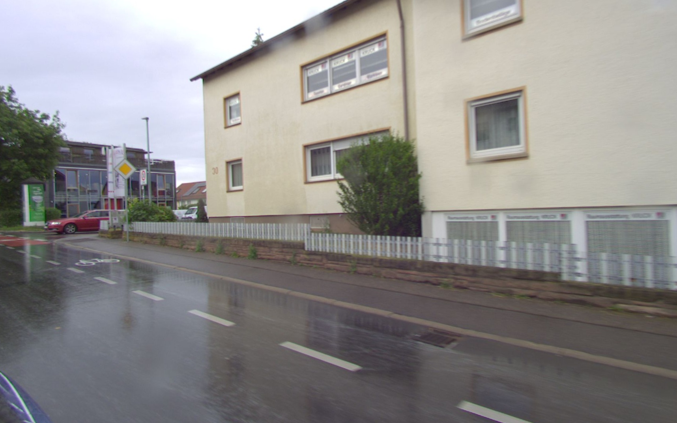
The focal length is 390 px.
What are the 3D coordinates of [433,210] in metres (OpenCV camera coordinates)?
(2.35, -0.02, 9.80)

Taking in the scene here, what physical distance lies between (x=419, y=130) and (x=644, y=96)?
4.45 m

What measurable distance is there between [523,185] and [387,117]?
4.68m

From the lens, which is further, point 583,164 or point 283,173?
point 283,173

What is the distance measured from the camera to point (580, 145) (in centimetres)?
765

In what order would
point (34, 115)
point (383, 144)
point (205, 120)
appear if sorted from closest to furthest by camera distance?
point (383, 144) → point (205, 120) → point (34, 115)

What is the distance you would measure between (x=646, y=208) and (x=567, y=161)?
151 centimetres

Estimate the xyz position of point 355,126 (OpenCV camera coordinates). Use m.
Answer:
(0.55, -2.64, 12.48)

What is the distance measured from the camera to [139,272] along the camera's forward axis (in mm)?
15022

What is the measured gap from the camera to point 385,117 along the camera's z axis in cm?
1173

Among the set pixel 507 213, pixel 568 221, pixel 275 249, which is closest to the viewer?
pixel 568 221

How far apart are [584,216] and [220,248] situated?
340 inches

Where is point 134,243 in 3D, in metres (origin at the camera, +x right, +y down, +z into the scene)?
(-7.37, 1.11, 14.09)

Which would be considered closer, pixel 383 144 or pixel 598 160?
pixel 598 160

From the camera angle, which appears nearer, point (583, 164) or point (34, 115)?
point (583, 164)

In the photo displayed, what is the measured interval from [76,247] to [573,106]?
15.2 metres

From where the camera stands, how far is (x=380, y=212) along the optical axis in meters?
10.1

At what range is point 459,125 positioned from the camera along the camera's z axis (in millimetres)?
9221

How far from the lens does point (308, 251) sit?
856 centimetres

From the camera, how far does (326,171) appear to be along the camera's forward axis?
46.4ft

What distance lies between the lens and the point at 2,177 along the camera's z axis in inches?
1174

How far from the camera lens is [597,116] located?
7414 mm

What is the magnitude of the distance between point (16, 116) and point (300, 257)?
103 feet
